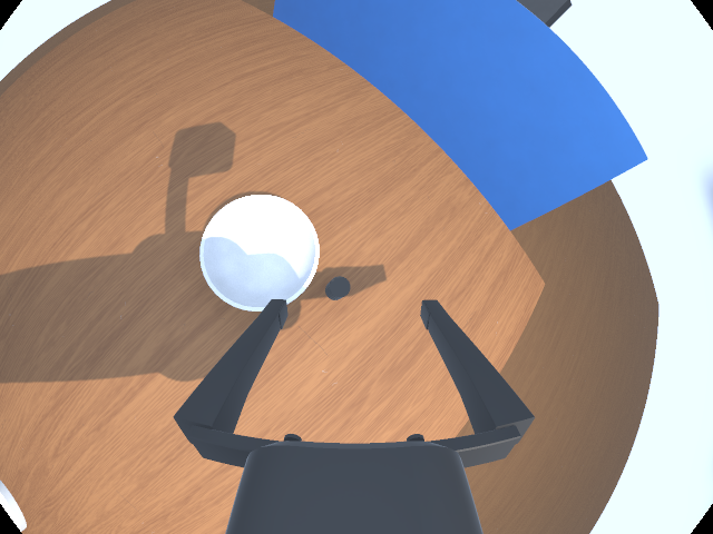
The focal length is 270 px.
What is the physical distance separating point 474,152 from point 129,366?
707mm

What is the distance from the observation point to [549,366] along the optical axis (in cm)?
126.0

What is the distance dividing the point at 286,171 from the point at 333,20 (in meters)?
0.648

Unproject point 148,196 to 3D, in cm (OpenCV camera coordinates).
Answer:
(-19.0, -6.5, 18.6)

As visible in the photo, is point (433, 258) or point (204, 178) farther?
point (433, 258)

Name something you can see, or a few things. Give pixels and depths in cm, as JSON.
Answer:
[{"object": "bowl", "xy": [259, 251], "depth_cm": 20.3}, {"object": "cap", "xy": [338, 288], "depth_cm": 19.9}]

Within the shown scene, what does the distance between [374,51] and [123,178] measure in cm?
63.5

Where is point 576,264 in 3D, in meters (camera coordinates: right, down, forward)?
(1.724, -0.022, 1.589)

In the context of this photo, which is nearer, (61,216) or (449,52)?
(61,216)

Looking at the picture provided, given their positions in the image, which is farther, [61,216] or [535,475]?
[535,475]

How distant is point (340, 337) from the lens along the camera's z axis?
0.210m

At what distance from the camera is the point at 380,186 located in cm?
25.7

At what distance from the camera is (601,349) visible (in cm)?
151.4

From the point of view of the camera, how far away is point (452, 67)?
0.429 m

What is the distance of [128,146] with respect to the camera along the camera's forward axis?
18.7 centimetres

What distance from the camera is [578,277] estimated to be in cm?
156.2

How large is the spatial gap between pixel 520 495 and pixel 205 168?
2.086 m

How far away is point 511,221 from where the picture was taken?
0.595 metres
